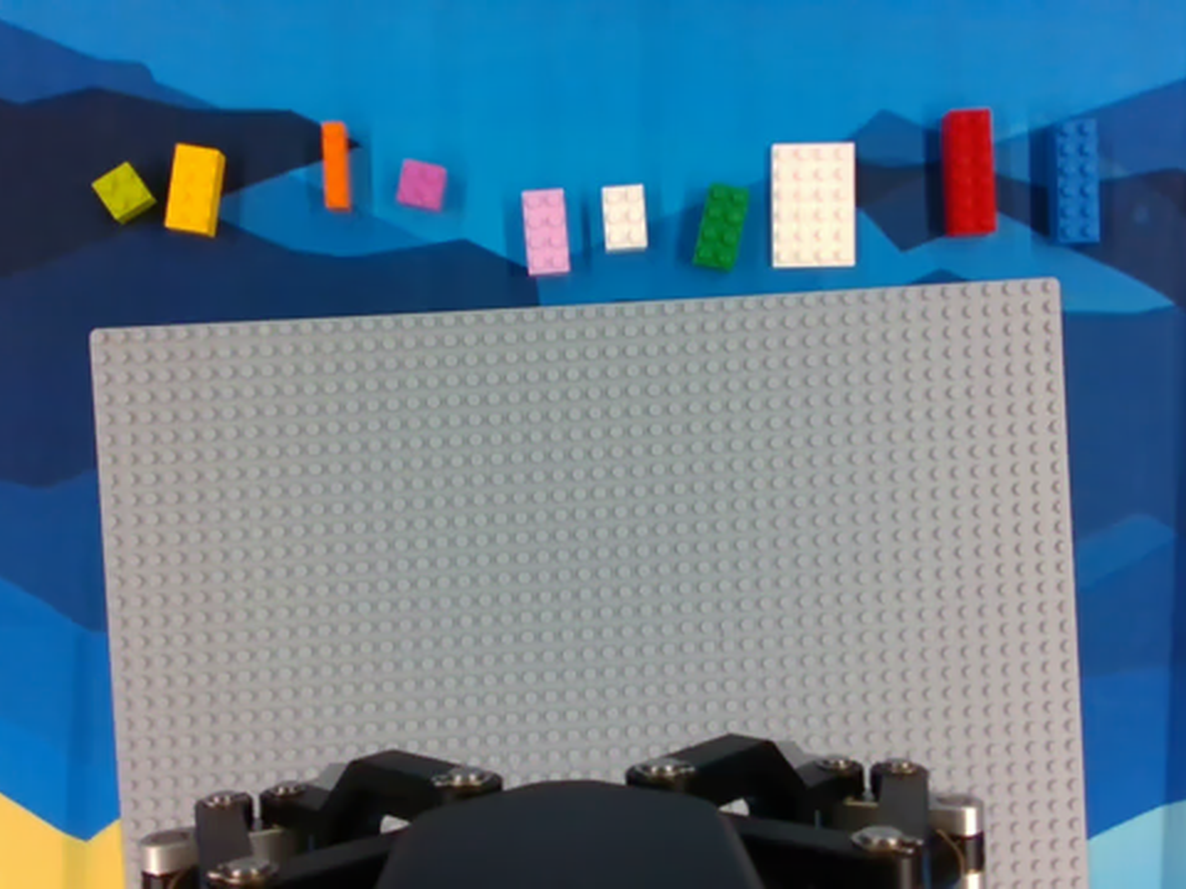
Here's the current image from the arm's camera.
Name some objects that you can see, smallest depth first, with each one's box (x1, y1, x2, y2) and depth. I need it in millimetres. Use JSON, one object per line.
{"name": "green lego brick", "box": [94, 163, 156, 222], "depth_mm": 435}
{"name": "orange lego brick", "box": [321, 121, 351, 212], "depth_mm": 435}
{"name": "yellow lego brick", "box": [166, 143, 225, 237], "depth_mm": 435}
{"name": "light pink lego brick", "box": [398, 158, 447, 212], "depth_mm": 436}
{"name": "light pink lego brick", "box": [521, 188, 571, 277], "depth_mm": 437}
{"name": "white lego brick", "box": [603, 185, 647, 252], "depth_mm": 438}
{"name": "green lego brick", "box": [694, 183, 749, 272], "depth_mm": 438}
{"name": "red lego brick", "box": [941, 109, 998, 237], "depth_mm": 439}
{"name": "blue lego brick", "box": [1050, 119, 1102, 244], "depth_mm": 444}
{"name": "white lego brick", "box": [771, 143, 857, 269], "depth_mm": 445}
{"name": "gray lego baseplate", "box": [91, 279, 1087, 889], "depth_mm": 448}

